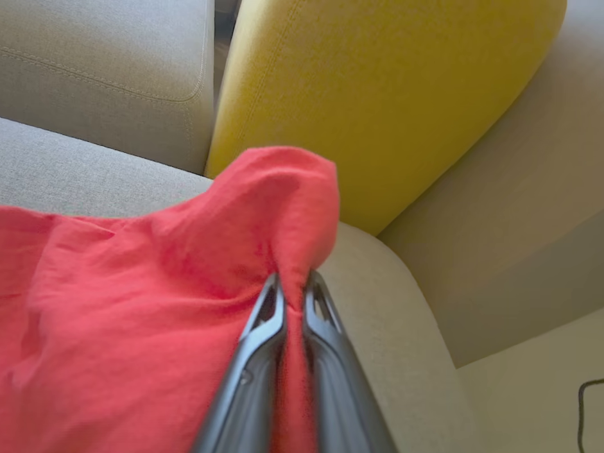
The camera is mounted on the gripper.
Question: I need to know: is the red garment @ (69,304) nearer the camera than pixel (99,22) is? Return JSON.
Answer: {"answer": true}

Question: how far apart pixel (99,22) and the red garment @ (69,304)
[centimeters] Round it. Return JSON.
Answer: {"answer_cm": 53}

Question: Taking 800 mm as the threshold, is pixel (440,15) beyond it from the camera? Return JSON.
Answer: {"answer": false}

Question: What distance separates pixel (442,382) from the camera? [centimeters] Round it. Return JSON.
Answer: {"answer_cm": 33}

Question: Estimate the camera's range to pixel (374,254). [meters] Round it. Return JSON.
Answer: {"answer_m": 0.44}

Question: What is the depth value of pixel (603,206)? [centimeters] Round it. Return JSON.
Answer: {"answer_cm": 30}

